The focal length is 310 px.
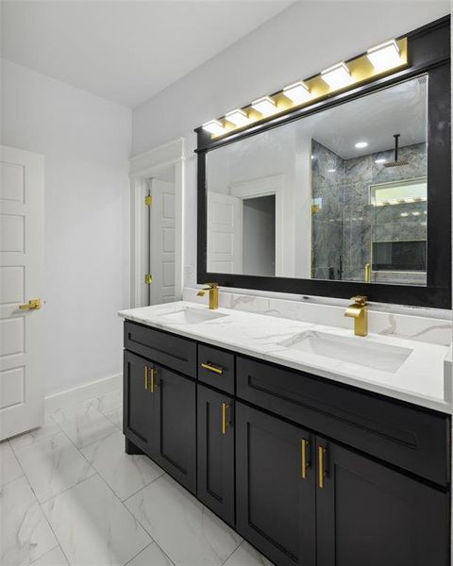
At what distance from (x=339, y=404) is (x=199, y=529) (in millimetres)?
991

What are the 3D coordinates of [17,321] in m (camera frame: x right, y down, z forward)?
(-1.45, 0.26, 2.17)

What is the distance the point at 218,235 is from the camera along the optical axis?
2184 millimetres

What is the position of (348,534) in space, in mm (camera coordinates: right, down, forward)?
(379, 780, 973)

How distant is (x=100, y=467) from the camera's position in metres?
1.85

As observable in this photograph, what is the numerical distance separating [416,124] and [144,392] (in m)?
1.86

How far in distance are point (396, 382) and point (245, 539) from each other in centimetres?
93

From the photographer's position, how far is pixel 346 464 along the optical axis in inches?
37.9

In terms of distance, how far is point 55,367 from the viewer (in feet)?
8.41

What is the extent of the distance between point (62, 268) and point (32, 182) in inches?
27.5

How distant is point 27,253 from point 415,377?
7.77 ft

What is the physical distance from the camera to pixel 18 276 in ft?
7.07

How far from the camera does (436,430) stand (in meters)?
0.80

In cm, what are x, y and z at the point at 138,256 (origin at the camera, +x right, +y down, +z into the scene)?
(-84, -26, 298)

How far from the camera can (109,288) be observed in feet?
9.41

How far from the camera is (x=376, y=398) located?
903 mm

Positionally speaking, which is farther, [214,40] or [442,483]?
[214,40]

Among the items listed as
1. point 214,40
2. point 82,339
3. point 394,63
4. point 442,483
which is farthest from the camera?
point 82,339

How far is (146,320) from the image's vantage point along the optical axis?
1.70 meters

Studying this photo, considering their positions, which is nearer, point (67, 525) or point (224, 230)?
point (67, 525)

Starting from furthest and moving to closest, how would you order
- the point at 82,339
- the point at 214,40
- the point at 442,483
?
the point at 82,339, the point at 214,40, the point at 442,483

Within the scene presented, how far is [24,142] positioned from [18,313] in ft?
4.14

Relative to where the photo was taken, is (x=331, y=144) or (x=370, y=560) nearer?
(x=370, y=560)
